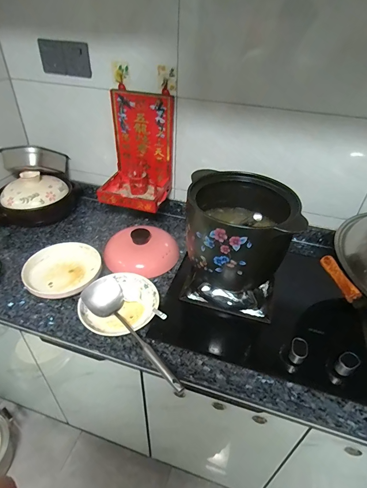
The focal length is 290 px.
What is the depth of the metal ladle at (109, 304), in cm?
69.7
